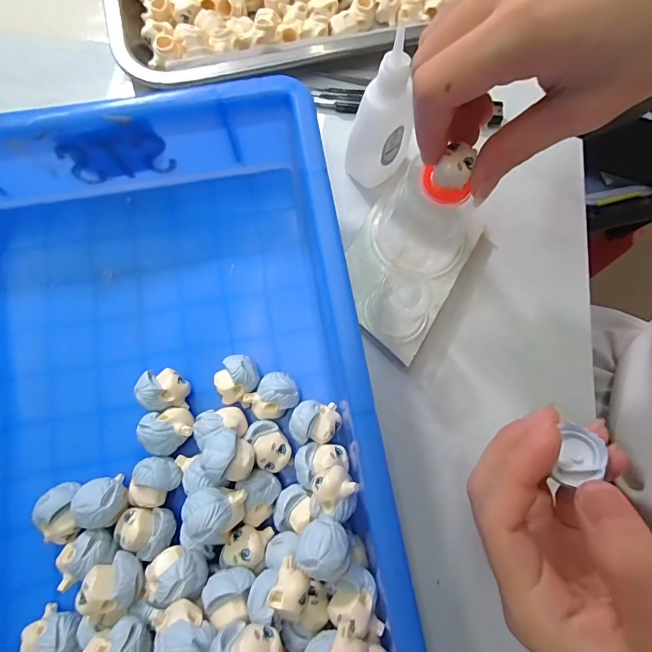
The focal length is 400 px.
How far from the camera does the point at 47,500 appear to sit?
202 mm

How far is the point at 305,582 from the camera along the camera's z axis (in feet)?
0.581

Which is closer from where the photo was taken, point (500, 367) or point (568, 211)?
point (500, 367)

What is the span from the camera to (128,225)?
0.864 feet

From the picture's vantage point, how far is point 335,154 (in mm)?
290

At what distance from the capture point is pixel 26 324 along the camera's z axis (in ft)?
0.804

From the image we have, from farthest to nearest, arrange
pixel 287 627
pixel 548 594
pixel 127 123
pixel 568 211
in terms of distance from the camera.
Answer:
pixel 568 211, pixel 127 123, pixel 287 627, pixel 548 594

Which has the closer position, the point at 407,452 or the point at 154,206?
the point at 407,452

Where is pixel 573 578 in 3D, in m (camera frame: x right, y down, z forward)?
(0.098, 0.100, 0.160)

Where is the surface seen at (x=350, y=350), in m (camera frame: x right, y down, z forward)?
(0.012, 0.011, 0.191)

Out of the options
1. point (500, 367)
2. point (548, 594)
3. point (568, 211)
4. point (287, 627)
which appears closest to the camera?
point (548, 594)

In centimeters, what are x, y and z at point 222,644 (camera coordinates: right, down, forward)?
(-4.0, 12.4, 15.7)

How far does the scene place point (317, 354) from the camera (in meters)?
0.247

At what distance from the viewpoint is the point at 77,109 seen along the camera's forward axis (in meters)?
0.213

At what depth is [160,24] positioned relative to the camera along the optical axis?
28.4 centimetres

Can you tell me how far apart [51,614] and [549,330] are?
31.4cm

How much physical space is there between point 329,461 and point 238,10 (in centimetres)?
31.2

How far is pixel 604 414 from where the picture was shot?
31.9 cm

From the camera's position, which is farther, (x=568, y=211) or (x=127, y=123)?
(x=568, y=211)

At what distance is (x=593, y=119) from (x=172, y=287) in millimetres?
228

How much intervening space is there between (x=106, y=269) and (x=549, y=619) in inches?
11.08

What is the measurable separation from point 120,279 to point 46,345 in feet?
0.188

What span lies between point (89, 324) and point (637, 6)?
28.7cm
